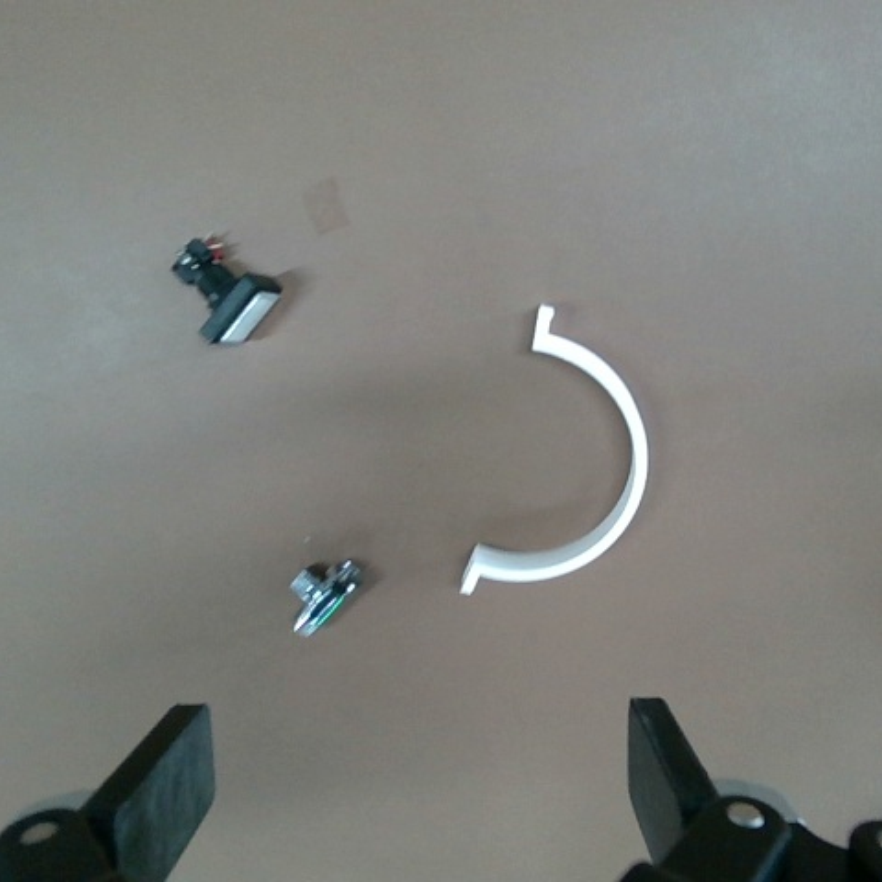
Going 24 cm along the direction the fingers point: short of the small metal fitting at (322, 598) still?
=> yep
What lateral correction lines the TCP up with the small metal fitting at (322, 598)? Answer in cm. A rough figure will do. Use a full sentence.
=> Measured sideways from the fingers, the position of the small metal fitting at (322, 598) is 9 cm to the left.
